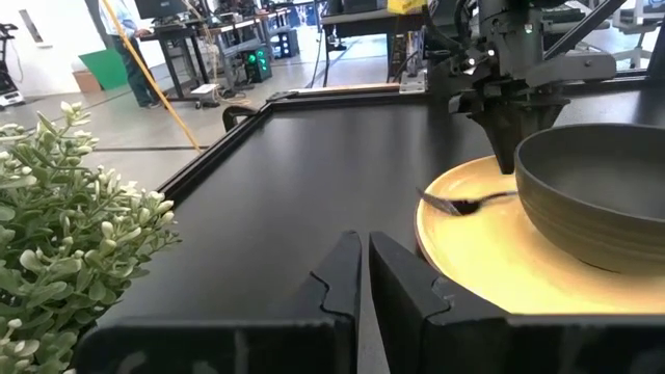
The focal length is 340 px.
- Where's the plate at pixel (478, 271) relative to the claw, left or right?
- Right.
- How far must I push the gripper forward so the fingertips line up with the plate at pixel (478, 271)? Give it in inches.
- Around 5.0 in.
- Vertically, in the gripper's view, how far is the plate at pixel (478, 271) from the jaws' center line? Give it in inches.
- Down 3.6 in.
